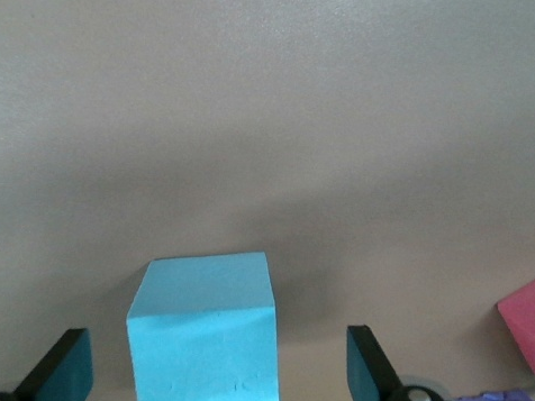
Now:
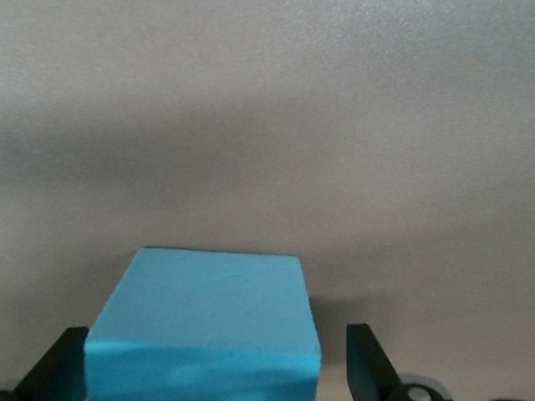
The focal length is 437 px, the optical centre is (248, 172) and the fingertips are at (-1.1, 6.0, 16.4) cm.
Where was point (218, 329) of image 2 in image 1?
[210, 300]
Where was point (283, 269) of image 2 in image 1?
[253, 261]
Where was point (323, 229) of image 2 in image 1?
[278, 229]
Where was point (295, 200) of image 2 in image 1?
[256, 211]
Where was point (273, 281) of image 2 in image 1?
[246, 269]
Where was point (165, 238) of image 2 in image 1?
[168, 251]
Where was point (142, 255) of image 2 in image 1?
[153, 264]
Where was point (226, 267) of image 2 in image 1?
[213, 265]
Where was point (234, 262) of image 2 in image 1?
[219, 260]
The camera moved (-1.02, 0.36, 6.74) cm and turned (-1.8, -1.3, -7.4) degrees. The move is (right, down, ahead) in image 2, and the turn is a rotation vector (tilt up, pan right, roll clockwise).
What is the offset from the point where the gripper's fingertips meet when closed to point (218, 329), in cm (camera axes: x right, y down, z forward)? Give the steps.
In image 1: (210, 300)
Lens distortion: small
Corrected for the turn = (210, 300) rotated by (1.8, 1.3, 7.4) degrees = (205, 280)
Parallax in y = 280 - 329 = -49 px
Pixels from centre = 280 - 172 = 108 px
Depth = (focal length * move down - pixels from centre * move ahead) / parallax = (437 * 0.36 - 108 * 6.74) / (-49) = (157.32 - 727.92) / (-49) = -570.6 / (-49) = 11.6 cm
Right of the camera = (x - centre x) * depth / focal length = (218 - 248) * 11.6 / 437 = -0.8 cm
Down from the camera = (y - centre y) * depth / focal length = (329 - 172) * 11.6 / 437 = 4.2 cm
From the fingertips = (right, down, depth) - fingertips = (-0.8, 4.2, 11.6) - (-1.1, 6.0, 16.4) = (0.3, -1.8, -4.8) cm
Between the fingers? no
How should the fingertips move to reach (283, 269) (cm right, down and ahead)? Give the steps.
In image 1: (253, 261)
Lens distortion: small
Corrected for the turn = (253, 261) rotated by (1.8, 1.3, 7.4) degrees = (252, 247)
Parallax in x = 252 - 283 = -31 px
Pixels from centre = 252 - 248 = 4 px
Depth = (focal length * move right - pixels from centre * move ahead) / parallax = (437 * (-1.02) - 4 * 6.74) / (-31) = (-445.74 - 26.96) / (-31) = -472.7 / (-31) = 15.2 cm
Right of the camera = (x - centre x) * depth / focal length = (283 - 248) * 15.2 / 437 = 1.2 cm
Down from the camera = (y - centre y) * depth / focal length = (269 - 172) * 15.2 / 437 = 3.4 cm
From the fingertips = (right, down, depth) - fingertips = (1.2, 3.4, 15.2) - (-1.1, 6.0, 16.4) = (2.3, -2.6, -1.2) cm
Between the fingers? no
